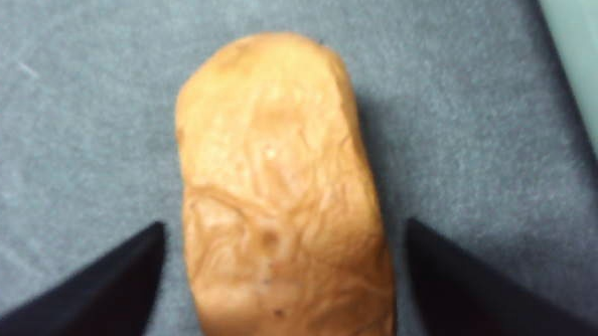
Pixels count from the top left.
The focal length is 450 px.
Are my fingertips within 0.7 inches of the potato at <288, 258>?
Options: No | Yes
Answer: No
